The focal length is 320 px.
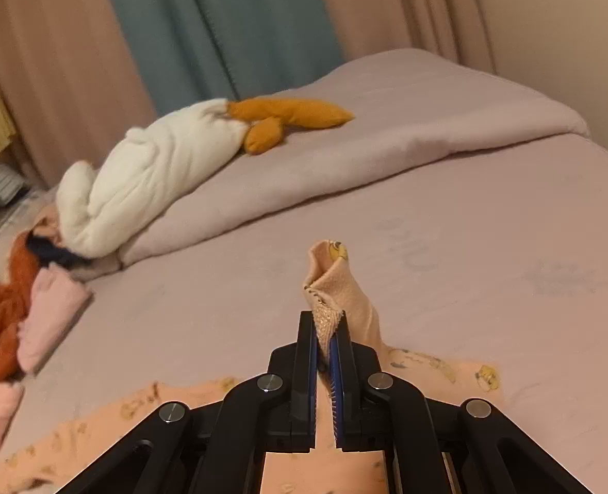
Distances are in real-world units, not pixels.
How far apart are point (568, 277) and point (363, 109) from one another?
644 mm

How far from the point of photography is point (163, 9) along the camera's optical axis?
37.06 inches

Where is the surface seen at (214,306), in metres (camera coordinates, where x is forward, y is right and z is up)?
(0.467, -0.136, -0.090)

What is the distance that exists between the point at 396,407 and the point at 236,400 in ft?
0.122

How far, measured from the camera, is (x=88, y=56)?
983mm

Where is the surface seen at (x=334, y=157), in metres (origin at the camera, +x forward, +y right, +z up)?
(0.553, 0.054, 0.160)

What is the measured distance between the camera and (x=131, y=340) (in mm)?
469

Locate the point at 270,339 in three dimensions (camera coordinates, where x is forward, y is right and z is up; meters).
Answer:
(0.380, -0.042, -0.113)

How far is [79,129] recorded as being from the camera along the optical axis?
117.1cm

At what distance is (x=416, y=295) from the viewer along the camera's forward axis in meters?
0.349

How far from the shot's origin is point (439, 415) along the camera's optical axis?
64mm

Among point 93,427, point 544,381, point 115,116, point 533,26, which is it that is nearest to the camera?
point 544,381

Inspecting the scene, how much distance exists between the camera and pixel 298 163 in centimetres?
57.4

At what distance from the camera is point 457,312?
30.9 centimetres

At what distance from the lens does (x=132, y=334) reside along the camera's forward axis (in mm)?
479

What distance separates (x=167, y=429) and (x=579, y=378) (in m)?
0.320

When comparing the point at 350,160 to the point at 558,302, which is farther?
the point at 350,160

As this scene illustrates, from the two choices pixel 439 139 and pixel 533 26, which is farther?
pixel 533 26

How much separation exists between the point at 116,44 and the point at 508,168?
147.9 centimetres

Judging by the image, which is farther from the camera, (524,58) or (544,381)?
(524,58)

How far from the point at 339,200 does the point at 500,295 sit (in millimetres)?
333

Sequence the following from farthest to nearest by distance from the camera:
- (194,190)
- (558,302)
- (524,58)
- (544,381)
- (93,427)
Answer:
(524,58) > (194,190) > (93,427) > (558,302) > (544,381)

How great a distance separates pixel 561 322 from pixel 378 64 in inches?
39.91
